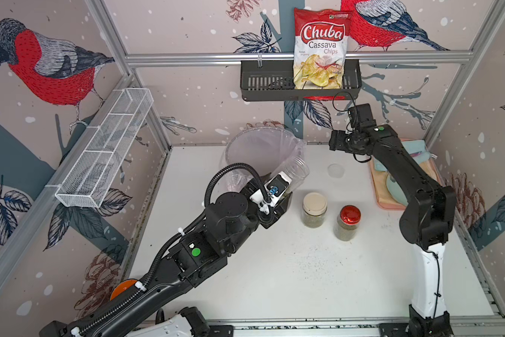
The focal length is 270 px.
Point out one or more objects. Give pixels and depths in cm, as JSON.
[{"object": "clear plastic jar lid", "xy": [335, 170], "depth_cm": 115.4}, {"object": "jar with beige lid", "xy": [314, 205], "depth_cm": 90.1}, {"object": "Chuba cassava chips bag", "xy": [321, 35], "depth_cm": 85.8}, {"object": "jar with red lid", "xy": [347, 222], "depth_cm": 84.9}]
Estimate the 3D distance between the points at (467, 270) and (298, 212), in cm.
58.0
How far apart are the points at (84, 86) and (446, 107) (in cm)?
128.4
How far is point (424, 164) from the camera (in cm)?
116.0
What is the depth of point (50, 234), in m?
0.669
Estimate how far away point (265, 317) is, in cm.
79.8
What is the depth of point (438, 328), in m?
0.642
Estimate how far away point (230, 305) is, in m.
0.828
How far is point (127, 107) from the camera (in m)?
0.930
